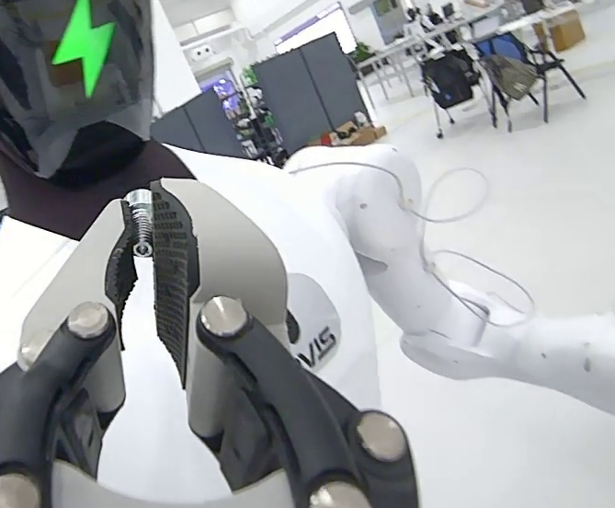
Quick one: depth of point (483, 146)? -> Maybe 3.892 meters.
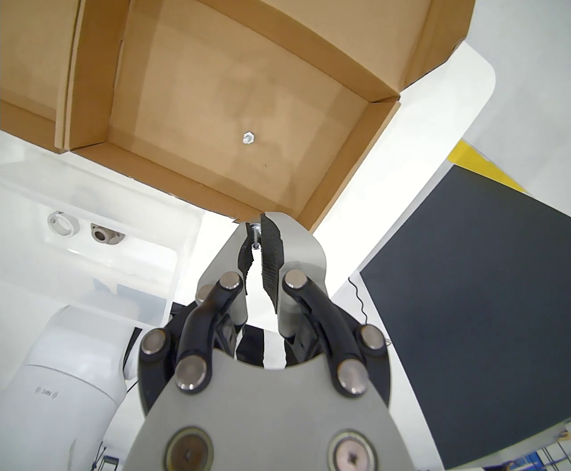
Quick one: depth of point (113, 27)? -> Maybe 0.219 meters.
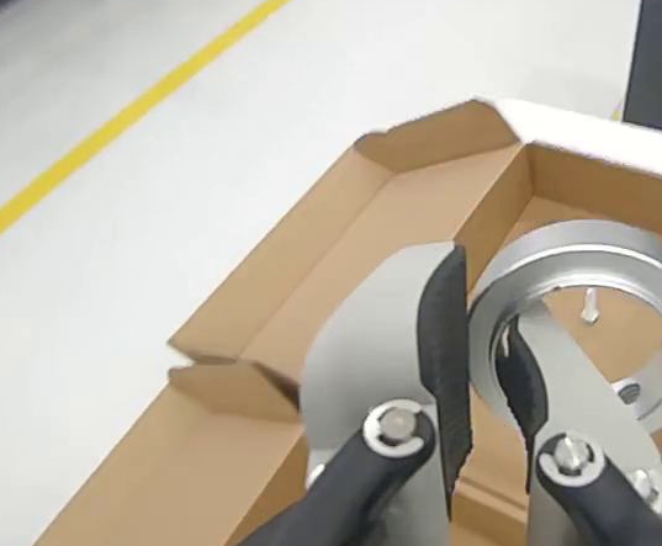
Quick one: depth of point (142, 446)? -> Maybe 0.602 meters.
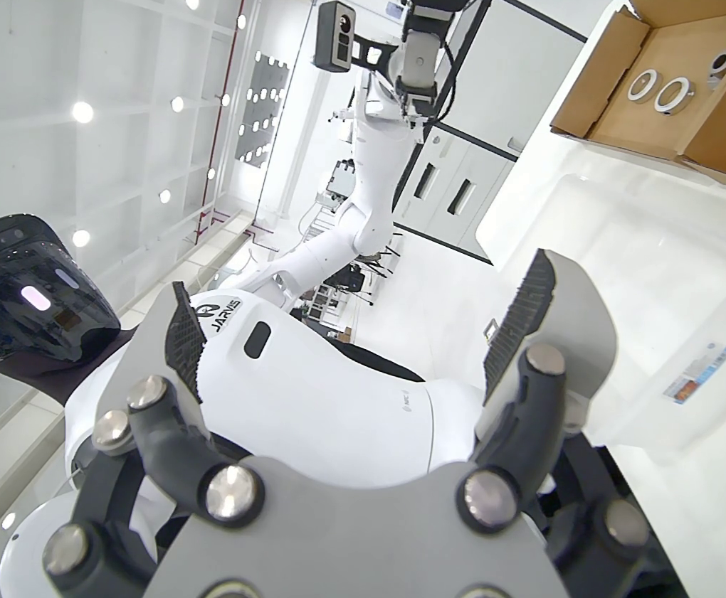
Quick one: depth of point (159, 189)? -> Maybe 5.063 meters.
